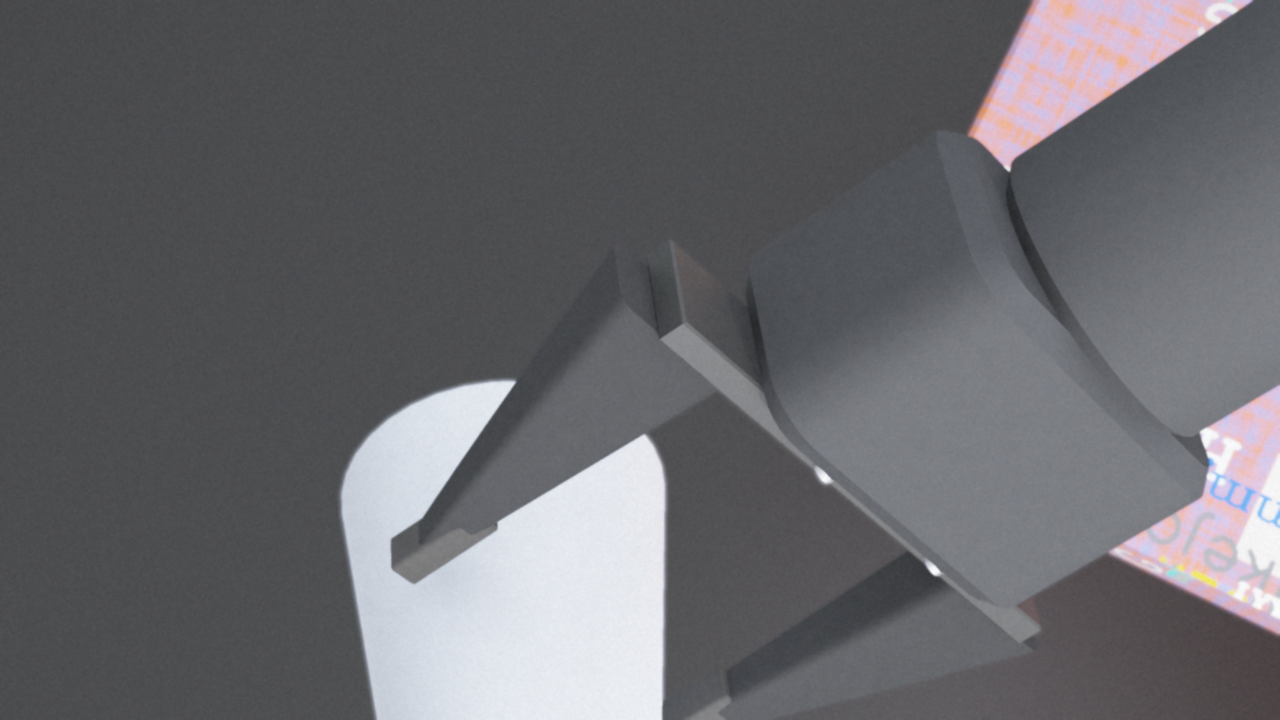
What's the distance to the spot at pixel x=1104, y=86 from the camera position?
82.0 cm
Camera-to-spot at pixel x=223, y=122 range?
179.7 cm
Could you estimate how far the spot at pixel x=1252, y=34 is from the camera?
40.0 cm
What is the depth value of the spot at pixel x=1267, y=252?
39.3 cm
